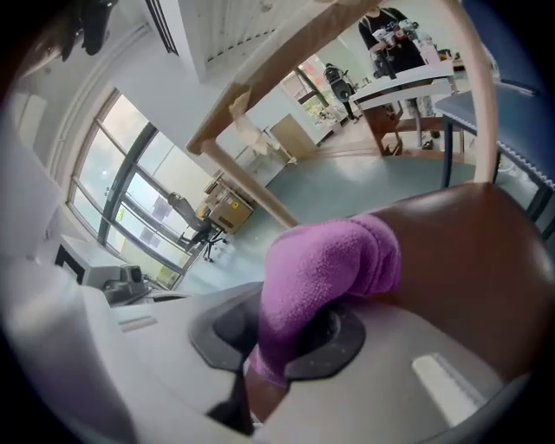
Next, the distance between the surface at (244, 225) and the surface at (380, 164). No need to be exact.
1.7 m
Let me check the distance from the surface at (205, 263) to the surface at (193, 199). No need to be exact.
1.3 m
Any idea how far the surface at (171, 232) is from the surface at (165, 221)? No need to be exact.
0.3 m
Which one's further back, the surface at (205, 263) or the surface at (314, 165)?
the surface at (205, 263)
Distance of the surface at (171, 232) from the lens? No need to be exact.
2.4 m
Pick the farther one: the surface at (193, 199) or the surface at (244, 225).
the surface at (193, 199)
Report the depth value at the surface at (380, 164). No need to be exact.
0.7 m
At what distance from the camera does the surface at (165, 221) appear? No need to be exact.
2.3 m
